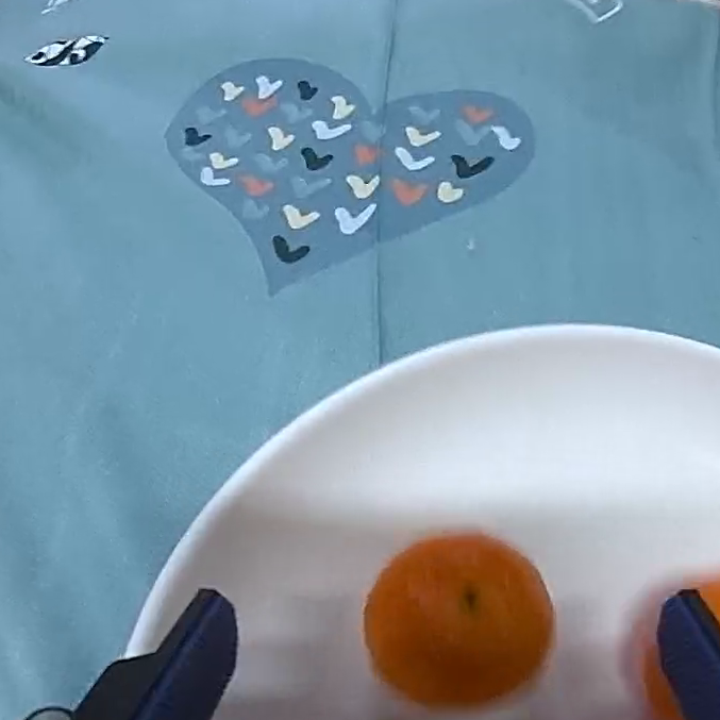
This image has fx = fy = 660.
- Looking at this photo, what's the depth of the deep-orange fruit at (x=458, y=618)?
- approx. 5.4 inches
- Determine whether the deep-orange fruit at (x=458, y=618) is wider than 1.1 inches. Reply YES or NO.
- YES
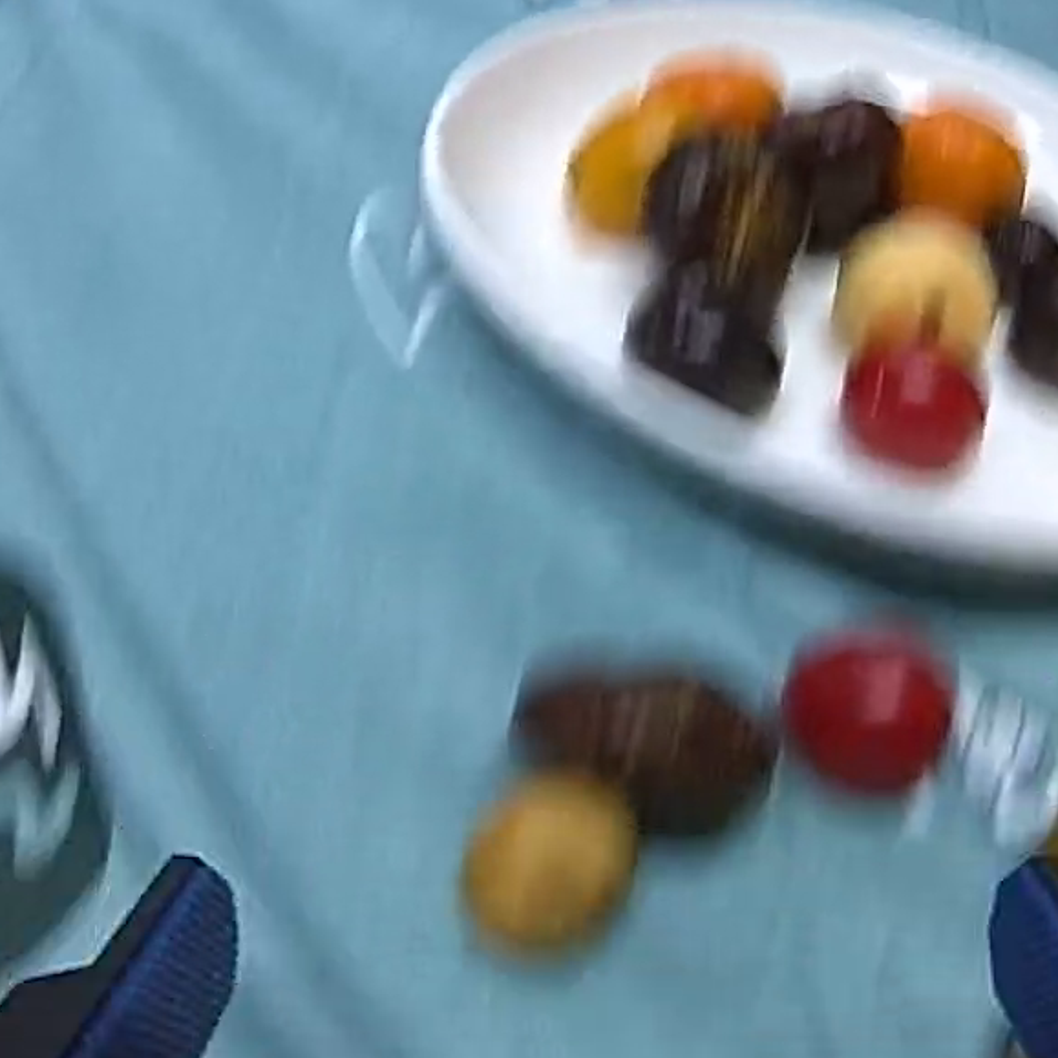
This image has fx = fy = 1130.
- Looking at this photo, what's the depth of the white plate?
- approx. 12.9 inches
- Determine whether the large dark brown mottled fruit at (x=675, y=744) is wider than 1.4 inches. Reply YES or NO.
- NO
